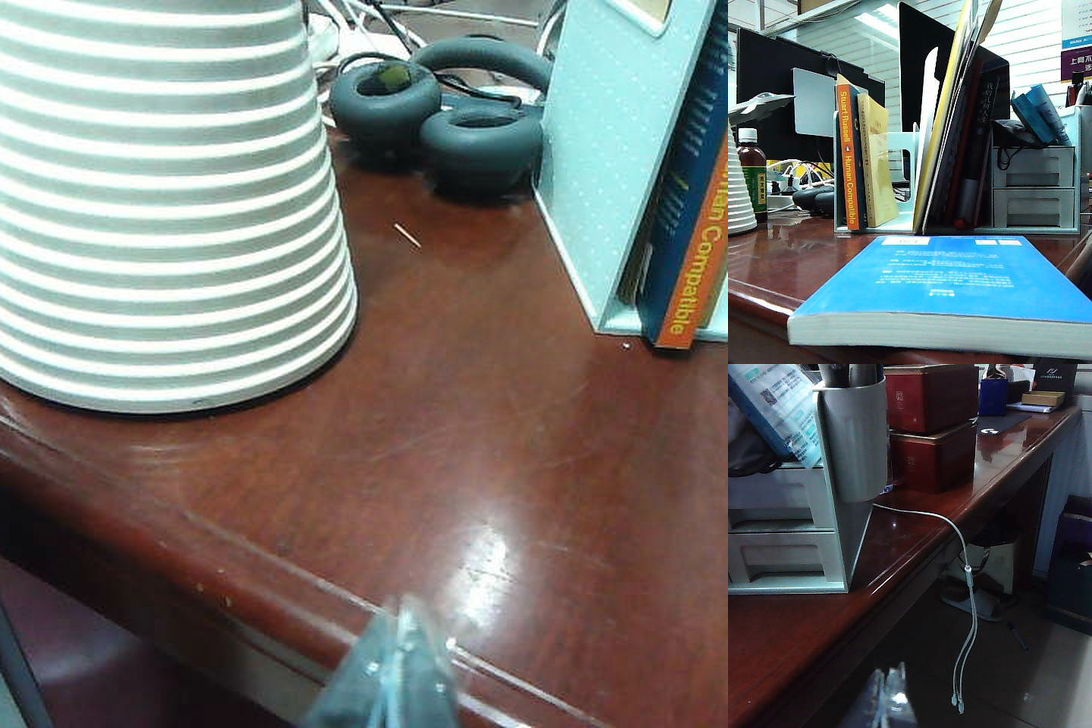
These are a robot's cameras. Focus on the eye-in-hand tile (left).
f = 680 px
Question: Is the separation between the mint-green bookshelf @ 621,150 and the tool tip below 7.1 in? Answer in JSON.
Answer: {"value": false}

